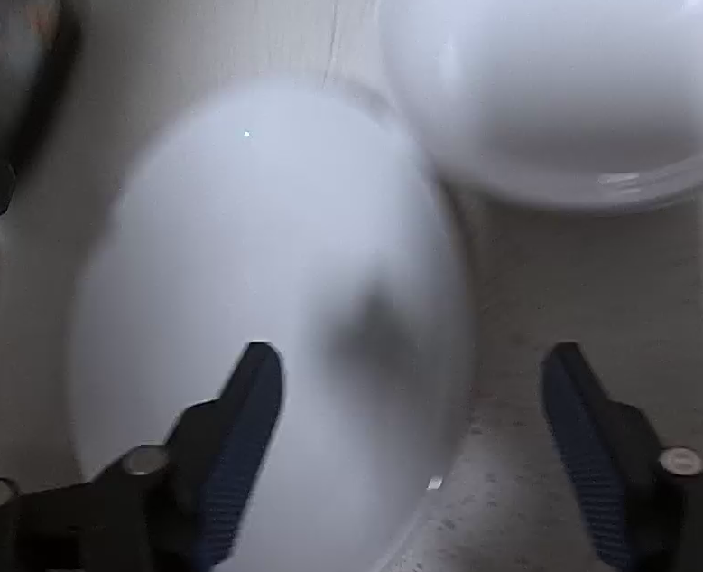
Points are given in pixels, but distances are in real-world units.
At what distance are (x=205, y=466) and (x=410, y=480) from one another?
0.395 feet

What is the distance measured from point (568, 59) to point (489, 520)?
0.178 meters

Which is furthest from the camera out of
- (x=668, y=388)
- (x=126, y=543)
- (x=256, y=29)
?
(x=256, y=29)

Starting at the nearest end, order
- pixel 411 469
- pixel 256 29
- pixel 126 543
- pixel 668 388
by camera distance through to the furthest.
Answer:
pixel 126 543 < pixel 668 388 < pixel 411 469 < pixel 256 29

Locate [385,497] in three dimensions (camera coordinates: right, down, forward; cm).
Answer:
(1.1, 7.9, 18.8)

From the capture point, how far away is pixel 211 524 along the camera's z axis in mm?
76

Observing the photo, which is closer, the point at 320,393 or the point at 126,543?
the point at 126,543

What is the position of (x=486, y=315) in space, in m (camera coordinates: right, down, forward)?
(0.048, 0.012, 0.189)

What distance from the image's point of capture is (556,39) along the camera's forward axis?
0.606 feet

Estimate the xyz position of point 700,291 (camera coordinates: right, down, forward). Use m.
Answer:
(0.113, 0.007, 0.148)

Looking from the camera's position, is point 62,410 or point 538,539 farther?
point 62,410

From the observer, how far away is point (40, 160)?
408mm

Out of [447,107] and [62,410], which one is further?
[62,410]

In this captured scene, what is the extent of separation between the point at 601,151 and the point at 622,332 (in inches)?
2.56

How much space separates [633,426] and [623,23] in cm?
16.9

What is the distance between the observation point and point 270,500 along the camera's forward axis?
21.6cm

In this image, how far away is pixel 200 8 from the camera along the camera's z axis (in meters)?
0.329

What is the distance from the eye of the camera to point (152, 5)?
0.368 metres

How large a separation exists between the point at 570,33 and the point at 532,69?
2.3cm

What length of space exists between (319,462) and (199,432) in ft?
0.436

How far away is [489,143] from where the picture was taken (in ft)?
0.622

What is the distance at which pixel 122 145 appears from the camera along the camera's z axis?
34.4 cm

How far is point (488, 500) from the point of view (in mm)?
177
